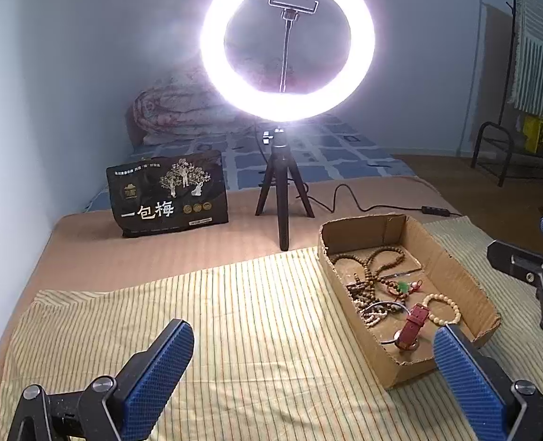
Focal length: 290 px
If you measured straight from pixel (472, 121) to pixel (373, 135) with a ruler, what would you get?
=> 88.1 centimeters
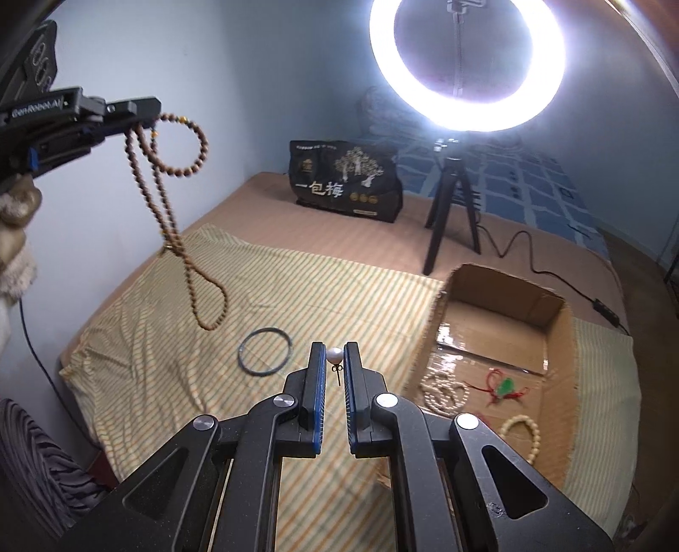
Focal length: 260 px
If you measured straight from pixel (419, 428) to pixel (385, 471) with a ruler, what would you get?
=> 18.4 centimeters
